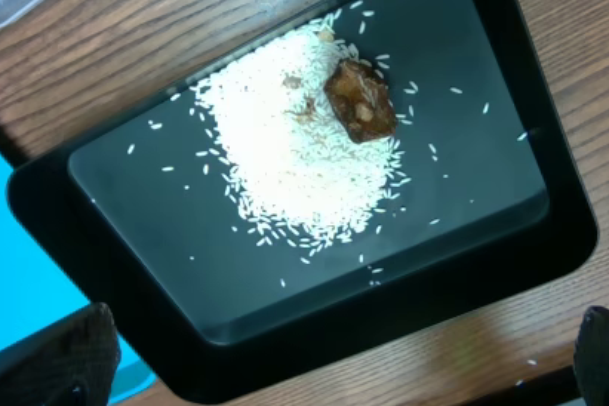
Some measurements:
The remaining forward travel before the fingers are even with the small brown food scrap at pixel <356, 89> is 161 millimeters.
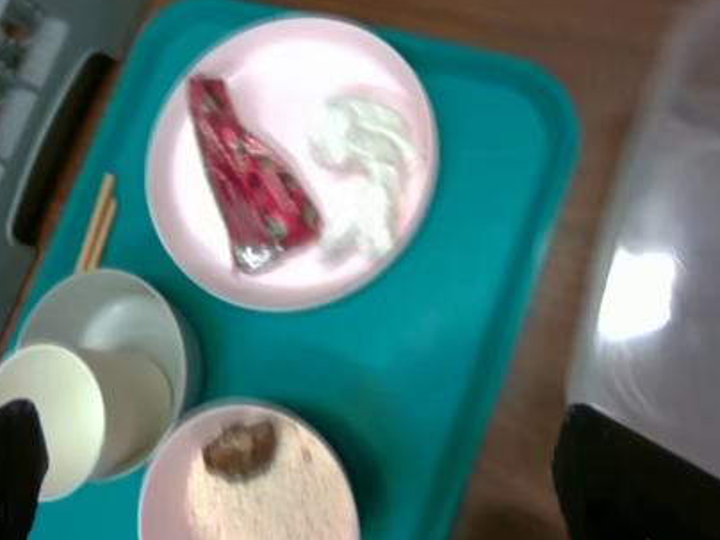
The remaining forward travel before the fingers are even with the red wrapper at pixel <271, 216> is 242 millimeters.
